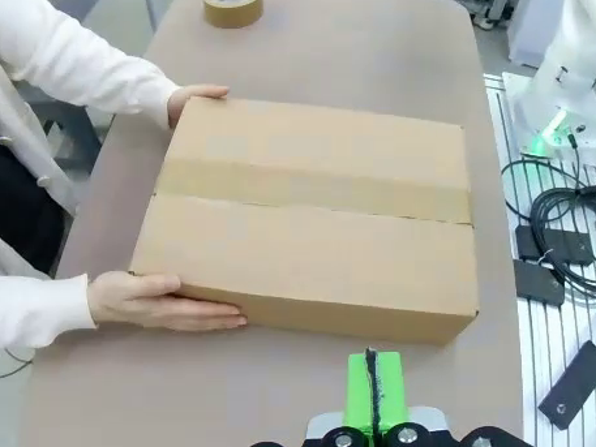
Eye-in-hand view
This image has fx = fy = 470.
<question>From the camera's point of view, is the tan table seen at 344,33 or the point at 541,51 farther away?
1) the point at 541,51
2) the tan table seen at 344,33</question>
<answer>1</answer>
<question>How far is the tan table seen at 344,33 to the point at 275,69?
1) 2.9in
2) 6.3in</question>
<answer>2</answer>
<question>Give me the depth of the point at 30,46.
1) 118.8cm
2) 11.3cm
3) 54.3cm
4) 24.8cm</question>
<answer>3</answer>
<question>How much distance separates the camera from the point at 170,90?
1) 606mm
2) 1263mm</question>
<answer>1</answer>
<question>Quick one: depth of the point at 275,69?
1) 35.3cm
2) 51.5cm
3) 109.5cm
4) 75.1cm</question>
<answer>4</answer>
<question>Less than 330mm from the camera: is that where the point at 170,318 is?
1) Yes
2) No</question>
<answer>2</answer>
